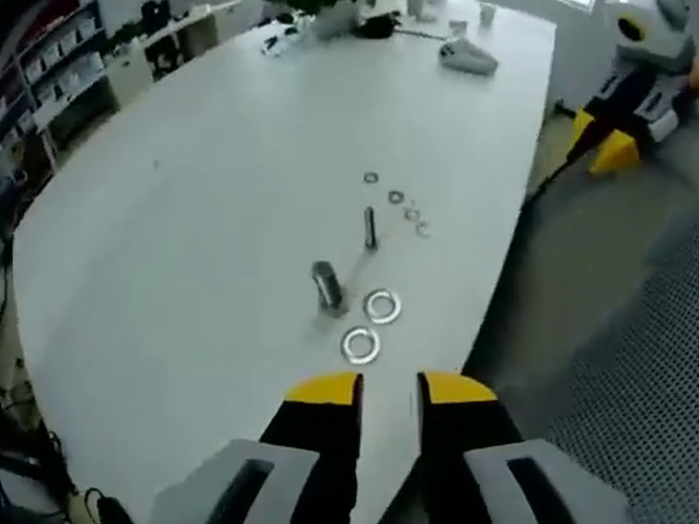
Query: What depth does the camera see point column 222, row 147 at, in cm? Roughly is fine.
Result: 46 cm.
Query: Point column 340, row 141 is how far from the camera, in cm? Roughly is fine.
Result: 43 cm.
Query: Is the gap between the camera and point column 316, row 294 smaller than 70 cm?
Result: Yes.
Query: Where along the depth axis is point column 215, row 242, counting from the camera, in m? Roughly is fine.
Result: 0.36 m.
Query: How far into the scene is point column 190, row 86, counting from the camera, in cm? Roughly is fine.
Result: 68 cm.
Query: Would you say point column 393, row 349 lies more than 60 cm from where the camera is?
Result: No.
